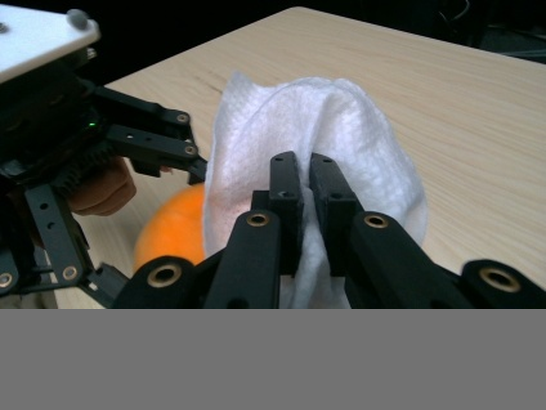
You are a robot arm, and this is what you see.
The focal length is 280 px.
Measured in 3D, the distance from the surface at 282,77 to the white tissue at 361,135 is 33 centimeters.
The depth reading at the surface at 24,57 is 9 centimeters.
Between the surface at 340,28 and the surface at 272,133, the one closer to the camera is the surface at 272,133.
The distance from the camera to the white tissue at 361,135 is 12 centimeters.
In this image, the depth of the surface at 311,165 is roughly 10 centimeters.
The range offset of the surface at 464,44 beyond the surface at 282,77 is 113 centimeters.
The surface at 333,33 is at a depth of 53 centimeters.
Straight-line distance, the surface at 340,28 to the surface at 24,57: 55 centimeters.
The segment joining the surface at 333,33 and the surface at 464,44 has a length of 146 centimeters.
